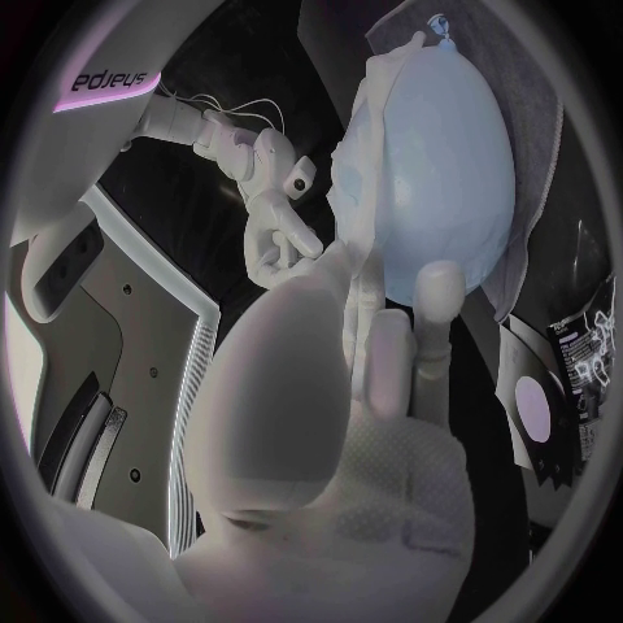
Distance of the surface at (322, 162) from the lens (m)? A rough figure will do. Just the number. 1.03
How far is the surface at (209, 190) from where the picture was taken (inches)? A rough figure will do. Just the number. 39
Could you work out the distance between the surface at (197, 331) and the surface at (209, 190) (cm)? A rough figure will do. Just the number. 106
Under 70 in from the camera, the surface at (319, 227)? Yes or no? yes
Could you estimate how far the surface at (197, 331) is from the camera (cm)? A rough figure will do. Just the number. 149
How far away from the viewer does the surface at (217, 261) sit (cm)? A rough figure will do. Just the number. 143
